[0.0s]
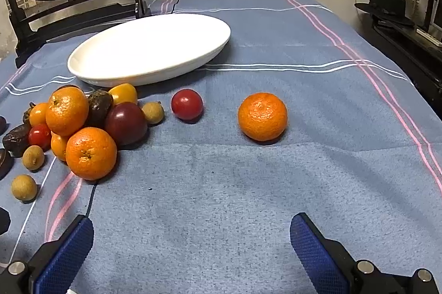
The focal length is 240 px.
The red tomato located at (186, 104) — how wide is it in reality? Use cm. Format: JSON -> {"result_cm": 3.4}
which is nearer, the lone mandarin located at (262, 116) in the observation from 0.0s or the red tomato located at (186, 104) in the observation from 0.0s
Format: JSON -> {"result": "lone mandarin"}
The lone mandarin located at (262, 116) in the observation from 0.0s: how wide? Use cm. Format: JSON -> {"result_cm": 4.4}
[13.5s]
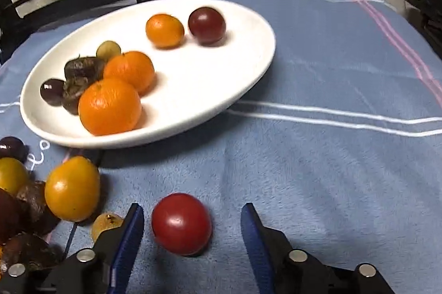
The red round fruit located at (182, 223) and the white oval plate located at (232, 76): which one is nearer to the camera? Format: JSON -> {"result": "red round fruit"}
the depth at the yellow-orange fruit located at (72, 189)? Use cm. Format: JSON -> {"result_cm": 12.6}
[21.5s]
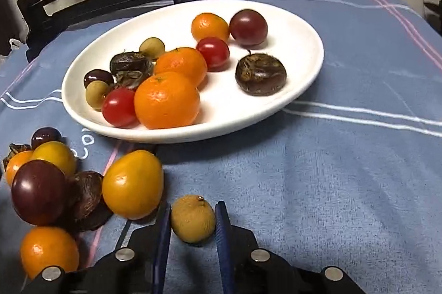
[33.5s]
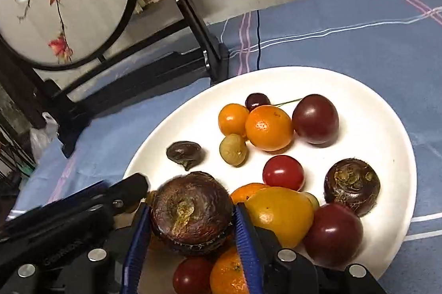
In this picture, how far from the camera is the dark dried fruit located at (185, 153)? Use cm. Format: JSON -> {"result_cm": 23.5}
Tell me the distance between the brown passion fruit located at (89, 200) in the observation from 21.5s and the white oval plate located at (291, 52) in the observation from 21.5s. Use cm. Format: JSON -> {"result_cm": 21.7}
